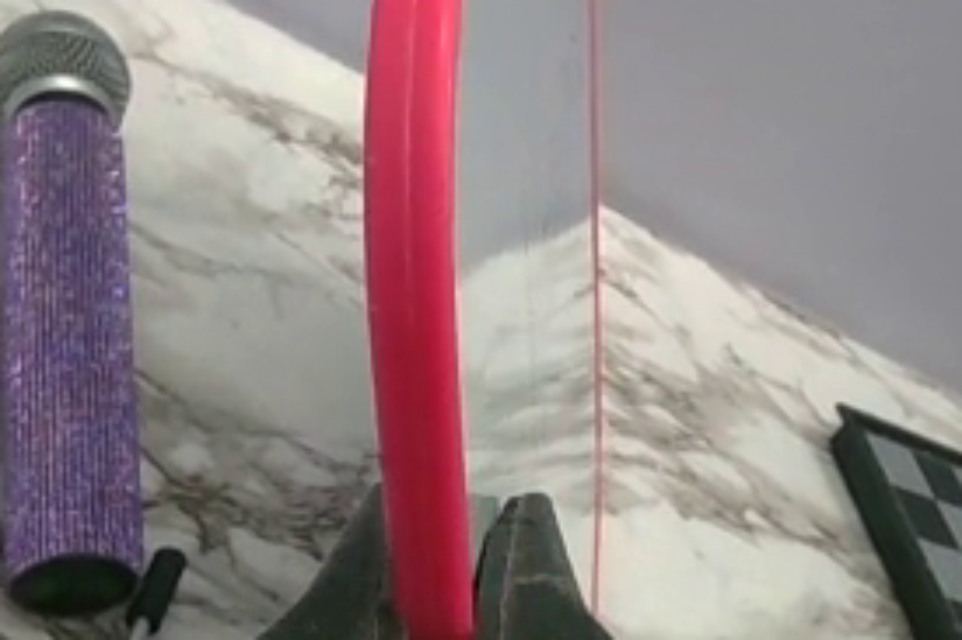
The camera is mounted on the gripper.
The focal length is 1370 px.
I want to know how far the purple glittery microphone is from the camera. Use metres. 0.470 metres
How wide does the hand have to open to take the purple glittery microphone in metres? 0.038 metres
